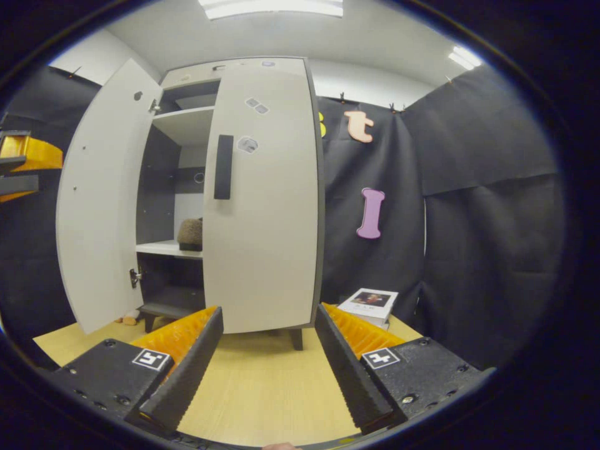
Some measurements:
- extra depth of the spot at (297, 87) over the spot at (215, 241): 70 mm.
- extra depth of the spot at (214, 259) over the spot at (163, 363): 331 mm.
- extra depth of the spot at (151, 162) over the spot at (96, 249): 222 mm.
